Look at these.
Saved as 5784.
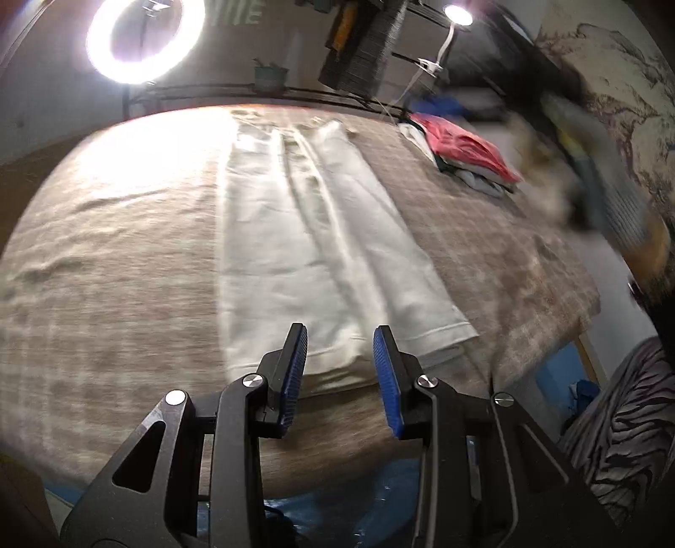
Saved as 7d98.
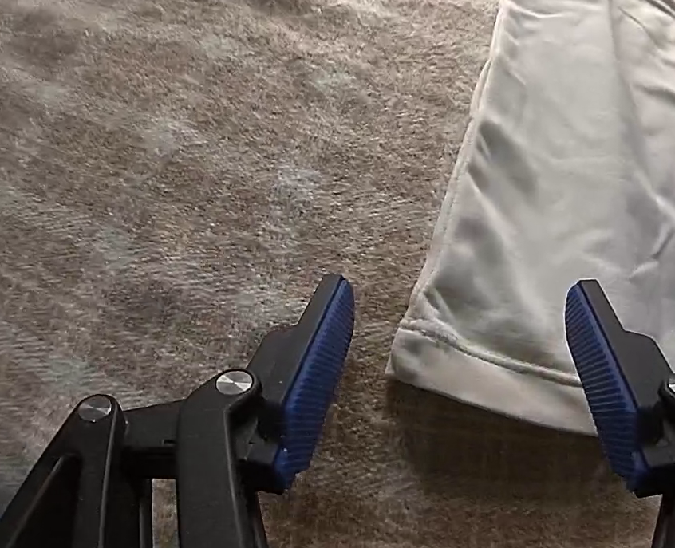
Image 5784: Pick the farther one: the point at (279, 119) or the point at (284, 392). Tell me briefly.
Looks like the point at (279, 119).
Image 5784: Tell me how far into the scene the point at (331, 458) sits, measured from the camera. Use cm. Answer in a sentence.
The point at (331, 458) sits about 13 centimeters away.
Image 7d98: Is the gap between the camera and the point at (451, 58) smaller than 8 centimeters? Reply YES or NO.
NO.
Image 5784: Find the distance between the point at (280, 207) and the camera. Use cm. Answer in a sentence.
It's 26 centimeters away.
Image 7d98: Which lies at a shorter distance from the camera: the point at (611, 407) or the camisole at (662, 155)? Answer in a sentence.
The point at (611, 407) is nearer the lens.
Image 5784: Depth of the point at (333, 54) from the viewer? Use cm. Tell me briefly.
Around 88 centimeters.
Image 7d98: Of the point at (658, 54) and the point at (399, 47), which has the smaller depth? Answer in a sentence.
Pretty sure it's the point at (399, 47).
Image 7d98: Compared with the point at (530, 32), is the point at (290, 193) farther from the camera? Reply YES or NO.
NO.
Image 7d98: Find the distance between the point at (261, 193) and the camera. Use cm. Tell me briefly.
Maybe 15 centimeters.
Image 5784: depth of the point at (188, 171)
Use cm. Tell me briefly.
29 centimeters from the camera.
